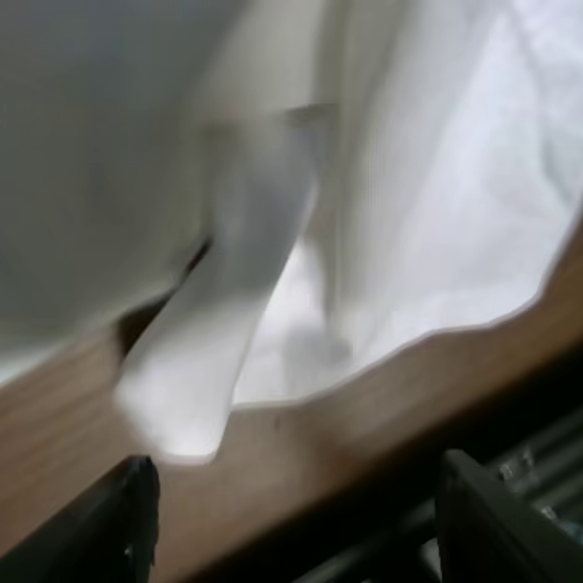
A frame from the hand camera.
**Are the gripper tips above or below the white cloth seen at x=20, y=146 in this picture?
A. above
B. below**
B

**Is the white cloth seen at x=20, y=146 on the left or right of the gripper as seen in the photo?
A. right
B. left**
B

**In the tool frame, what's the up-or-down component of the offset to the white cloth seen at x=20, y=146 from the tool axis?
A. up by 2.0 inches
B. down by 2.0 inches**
A

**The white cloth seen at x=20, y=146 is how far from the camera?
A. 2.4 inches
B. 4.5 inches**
B

